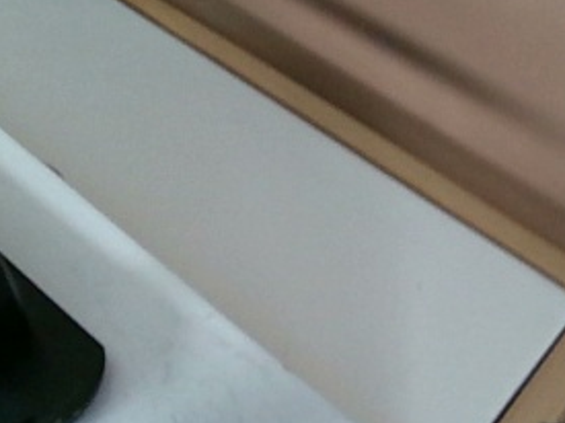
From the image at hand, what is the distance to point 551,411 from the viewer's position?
8.62 inches

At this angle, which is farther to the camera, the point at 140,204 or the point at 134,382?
the point at 140,204

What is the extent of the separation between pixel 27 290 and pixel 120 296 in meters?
0.02

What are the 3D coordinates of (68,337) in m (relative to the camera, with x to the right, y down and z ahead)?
(-0.045, 0.027, 0.179)

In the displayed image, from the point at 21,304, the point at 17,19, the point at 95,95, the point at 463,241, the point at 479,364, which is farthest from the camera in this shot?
the point at 17,19

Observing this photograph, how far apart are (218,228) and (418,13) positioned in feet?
0.30

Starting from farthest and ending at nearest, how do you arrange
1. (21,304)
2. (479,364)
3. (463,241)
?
(463,241) > (479,364) > (21,304)

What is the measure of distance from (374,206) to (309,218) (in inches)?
0.90

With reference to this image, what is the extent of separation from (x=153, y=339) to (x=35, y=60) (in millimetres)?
165

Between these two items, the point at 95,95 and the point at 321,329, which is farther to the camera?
the point at 95,95

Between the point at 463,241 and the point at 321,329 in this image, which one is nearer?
the point at 321,329

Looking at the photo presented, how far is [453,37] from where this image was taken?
0.772 feet

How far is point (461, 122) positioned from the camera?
25.3 cm

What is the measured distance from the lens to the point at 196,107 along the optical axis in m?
0.29

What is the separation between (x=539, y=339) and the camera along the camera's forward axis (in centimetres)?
23.4

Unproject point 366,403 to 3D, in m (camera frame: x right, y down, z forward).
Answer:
(0.023, 0.052, 0.220)

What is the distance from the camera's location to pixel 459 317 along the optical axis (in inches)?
9.43

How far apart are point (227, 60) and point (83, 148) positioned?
67mm

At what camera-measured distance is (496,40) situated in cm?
22.4

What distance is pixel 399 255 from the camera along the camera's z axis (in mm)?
254

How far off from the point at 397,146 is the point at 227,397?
0.437 feet

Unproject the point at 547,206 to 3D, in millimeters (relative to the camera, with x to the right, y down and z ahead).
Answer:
(85, -2, 248)

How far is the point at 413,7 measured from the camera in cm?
23.9
